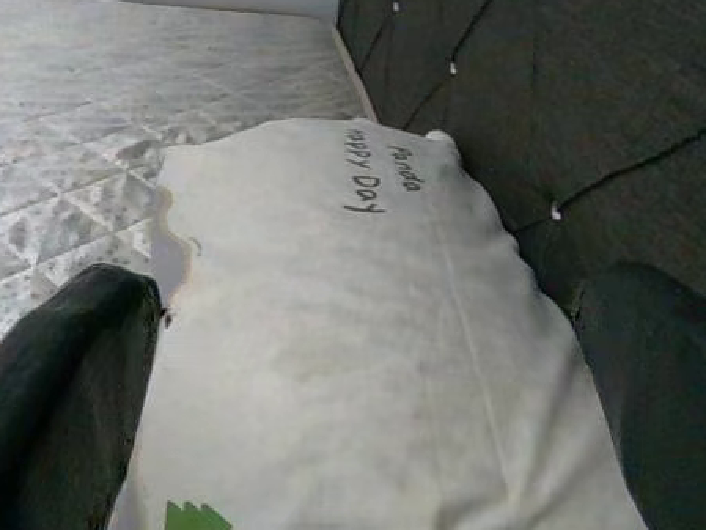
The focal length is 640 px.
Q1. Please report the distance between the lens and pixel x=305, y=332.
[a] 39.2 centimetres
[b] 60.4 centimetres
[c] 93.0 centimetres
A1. a

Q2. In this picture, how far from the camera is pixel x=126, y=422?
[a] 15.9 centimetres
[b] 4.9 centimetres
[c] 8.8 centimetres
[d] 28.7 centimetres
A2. c

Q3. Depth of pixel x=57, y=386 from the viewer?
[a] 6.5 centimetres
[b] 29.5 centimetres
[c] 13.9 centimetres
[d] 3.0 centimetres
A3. a

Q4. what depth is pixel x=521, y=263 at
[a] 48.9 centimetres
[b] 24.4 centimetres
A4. a

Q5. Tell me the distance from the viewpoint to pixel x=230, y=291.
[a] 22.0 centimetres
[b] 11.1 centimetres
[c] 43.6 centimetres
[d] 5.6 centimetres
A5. c

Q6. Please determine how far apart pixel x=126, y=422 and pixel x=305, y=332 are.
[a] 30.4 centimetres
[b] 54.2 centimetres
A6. a

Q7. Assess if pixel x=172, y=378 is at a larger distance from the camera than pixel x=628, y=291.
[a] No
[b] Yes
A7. b

